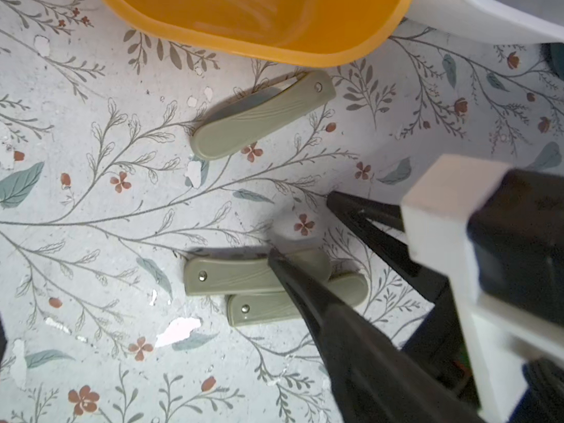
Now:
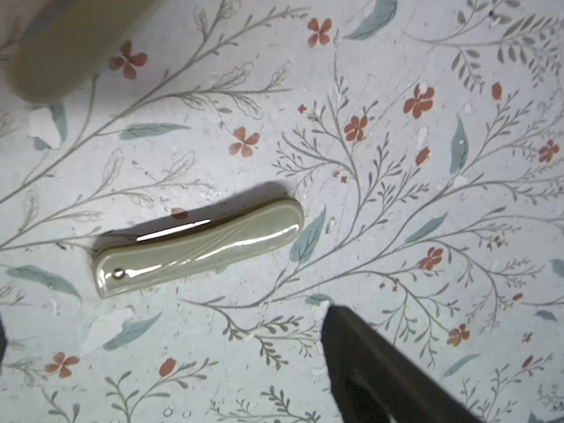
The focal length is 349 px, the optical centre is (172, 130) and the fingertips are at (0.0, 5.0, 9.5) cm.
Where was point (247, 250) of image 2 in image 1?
[288, 305]
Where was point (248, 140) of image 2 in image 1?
[306, 224]
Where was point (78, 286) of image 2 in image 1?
[174, 288]
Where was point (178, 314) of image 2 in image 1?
[229, 339]
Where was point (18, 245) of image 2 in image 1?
[151, 242]
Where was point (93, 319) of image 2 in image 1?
[173, 319]
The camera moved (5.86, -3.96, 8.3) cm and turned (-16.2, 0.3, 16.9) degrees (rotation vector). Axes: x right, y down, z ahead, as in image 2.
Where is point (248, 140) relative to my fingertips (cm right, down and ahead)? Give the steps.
In image 1: (306, 224)
Lens distortion: small
Corrected for the turn = (306, 224) rotated by (16.2, -0.3, -16.9) degrees = (308, 83)
Parallax in x = 308 - 248 = 60 px
Pixels from centre = 308 - 172 = 136 px
Depth = (focal length * move right - pixels from centre * move ahead) / parallax = (349 * 5.86 - 136 * 8.3) / 60 = (2045.14 - 1128.8) / 60 = 916.34 / 60 = 15.3 cm
Right of the camera = (x - centre x) * depth / focal length = (248 - 172) * 15.3 / 349 = 3.3 cm
Down from the camera = (y - centre y) * depth / focal length = (140 - 130) * 15.3 / 349 = 0.4 cm
Offset = (right, down, depth) - fingertips = (3.3, 0.4, 15.3) - (0.0, 5.0, 9.5) = (3.3, -4.6, 5.8) cm
Between the fingers? no
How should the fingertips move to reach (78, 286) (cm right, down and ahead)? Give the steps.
In image 1: (174, 288)
Lens distortion: small
Corrected for the turn = (174, 288) rotated by (16.2, -0.3, -16.9) degrees = (201, 175)
Parallax in x = 201 - 78 = 123 px
Pixels from centre = 201 - 172 = 29 px
Depth = (focal length * move right - pixels from centre * move ahead) / parallax = (349 * 5.86 - 29 * 8.3) / 123 = (2045.14 - 240.7) / 123 = 1804.44 / 123 = 14.7 cm
Right of the camera: about -3.9 cm
Down from the camera: about 6.2 cm
Offset = (right, down, depth) - fingertips = (-3.9, 6.2, 14.7) - (0.0, 5.0, 9.5) = (-3.9, 1.2, 5.2) cm
Between the fingers? no
